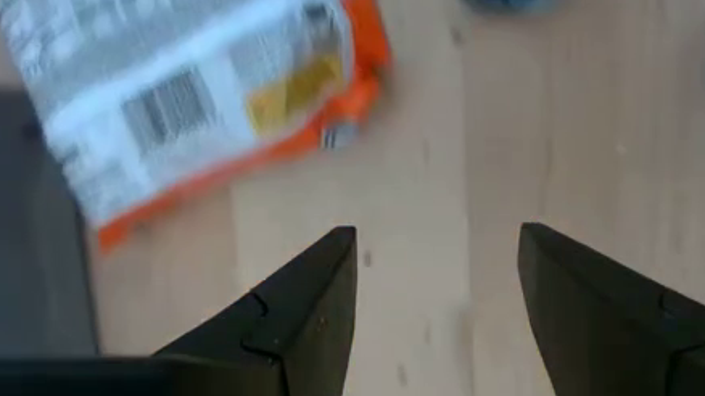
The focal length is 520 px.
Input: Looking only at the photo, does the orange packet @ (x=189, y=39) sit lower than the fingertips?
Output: no
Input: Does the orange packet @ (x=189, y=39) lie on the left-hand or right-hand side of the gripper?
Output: left
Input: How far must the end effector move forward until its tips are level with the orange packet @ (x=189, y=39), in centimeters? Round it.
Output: 7
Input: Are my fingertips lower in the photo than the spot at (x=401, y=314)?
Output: no
